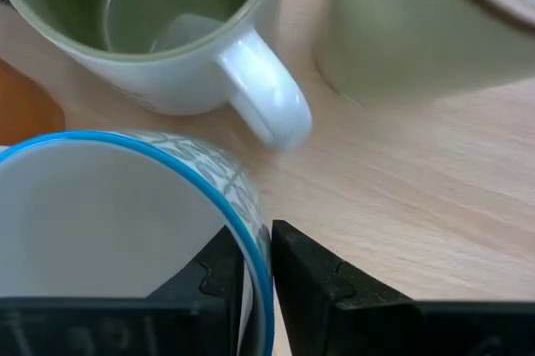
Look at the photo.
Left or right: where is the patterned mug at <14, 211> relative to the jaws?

left

